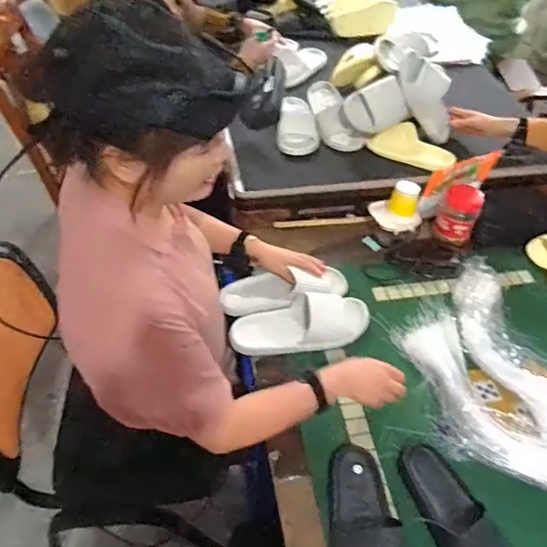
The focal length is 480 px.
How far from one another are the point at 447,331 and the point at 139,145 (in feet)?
2.267

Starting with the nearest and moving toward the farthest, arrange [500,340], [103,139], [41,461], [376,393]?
[103,139]
[376,393]
[500,340]
[41,461]

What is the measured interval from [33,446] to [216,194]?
904 millimetres

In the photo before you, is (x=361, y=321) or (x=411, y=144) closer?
(x=361, y=321)

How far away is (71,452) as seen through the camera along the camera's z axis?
1.021 meters

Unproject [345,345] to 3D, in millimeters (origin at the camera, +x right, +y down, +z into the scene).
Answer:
(140, 140, 929)

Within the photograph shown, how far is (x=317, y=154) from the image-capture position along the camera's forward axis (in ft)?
4.007

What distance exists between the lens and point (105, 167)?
2.061 ft

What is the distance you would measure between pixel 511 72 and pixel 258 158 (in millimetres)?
1448

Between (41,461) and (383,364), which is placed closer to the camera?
(383,364)

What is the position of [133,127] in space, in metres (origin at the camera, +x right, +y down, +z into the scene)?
(-0.168, -0.175, 0.580)

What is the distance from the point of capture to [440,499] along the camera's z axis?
0.729 m

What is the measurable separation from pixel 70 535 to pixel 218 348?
2.409ft

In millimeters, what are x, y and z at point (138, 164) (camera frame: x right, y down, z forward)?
(-170, -137, 612)

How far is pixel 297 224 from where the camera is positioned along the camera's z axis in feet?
3.893

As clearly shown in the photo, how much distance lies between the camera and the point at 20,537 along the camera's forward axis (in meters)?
1.298

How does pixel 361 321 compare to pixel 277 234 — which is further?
pixel 277 234

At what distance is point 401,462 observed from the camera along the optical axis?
0.780 meters

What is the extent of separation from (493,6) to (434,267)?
4.616ft

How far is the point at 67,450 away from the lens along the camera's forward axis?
102.0 cm

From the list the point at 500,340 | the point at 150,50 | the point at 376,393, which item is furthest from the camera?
the point at 500,340

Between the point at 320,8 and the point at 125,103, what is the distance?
129.1 cm

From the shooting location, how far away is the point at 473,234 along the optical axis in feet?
3.697
